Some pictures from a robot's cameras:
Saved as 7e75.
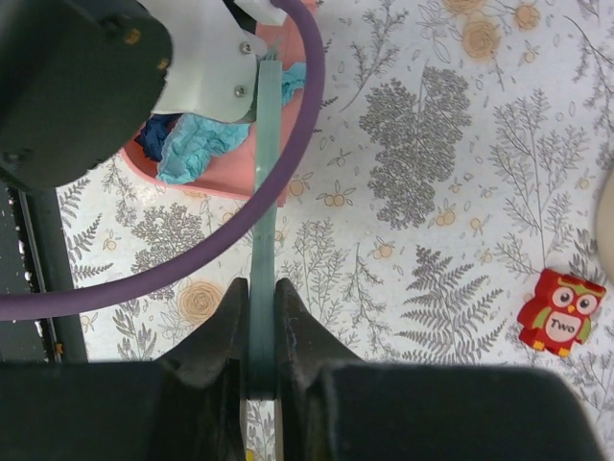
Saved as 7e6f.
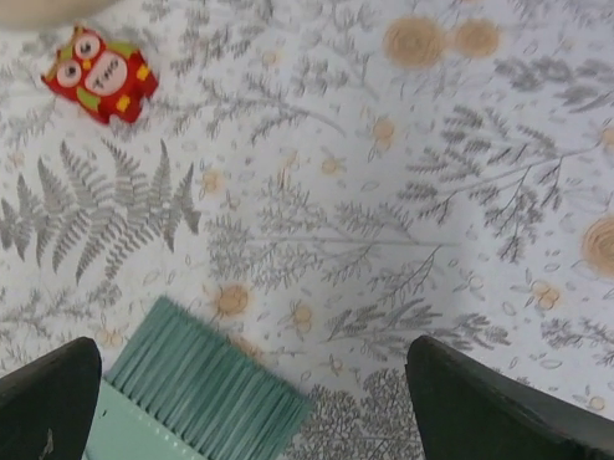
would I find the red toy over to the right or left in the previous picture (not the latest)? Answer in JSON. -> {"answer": "right"}
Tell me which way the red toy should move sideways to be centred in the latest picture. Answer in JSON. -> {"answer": "right"}
